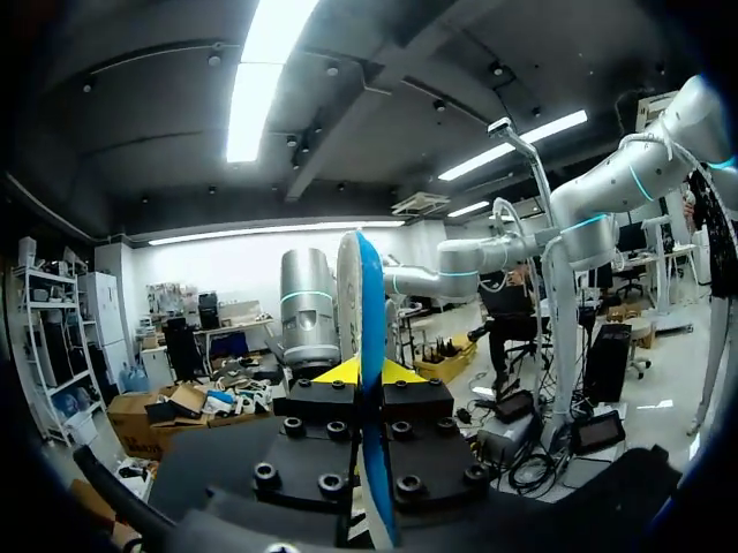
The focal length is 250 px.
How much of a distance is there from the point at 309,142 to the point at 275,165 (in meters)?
0.960

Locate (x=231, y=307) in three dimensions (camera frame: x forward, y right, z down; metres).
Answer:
(4.077, -2.672, 0.705)

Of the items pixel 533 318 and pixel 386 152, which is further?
pixel 386 152

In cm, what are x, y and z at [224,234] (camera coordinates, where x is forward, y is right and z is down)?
(416.0, -290.0, -70.7)

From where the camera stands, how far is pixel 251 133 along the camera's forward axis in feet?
5.127

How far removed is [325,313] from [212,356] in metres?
4.237

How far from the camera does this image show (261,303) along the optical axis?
446.7 cm

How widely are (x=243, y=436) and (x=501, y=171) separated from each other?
18.735 feet

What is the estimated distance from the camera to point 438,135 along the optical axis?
3.512 m

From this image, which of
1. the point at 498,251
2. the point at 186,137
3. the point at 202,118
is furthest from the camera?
the point at 186,137

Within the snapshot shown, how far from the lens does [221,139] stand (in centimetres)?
250.1

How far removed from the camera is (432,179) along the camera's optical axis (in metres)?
4.819

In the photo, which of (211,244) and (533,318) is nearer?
(533,318)

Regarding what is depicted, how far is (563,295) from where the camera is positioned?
71.5 centimetres

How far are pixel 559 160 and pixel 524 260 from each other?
478.9 cm

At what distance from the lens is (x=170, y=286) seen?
11.674 ft

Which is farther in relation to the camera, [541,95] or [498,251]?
[541,95]

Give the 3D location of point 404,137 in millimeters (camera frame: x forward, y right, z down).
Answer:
(3533, 536, -2161)

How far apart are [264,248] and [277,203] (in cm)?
95.5

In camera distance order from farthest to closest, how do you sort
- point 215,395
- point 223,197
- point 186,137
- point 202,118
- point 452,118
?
point 223,197, point 452,118, point 186,137, point 202,118, point 215,395

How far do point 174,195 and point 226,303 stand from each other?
2.370 meters

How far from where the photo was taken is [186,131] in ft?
6.642

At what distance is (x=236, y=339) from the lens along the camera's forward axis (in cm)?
389.3
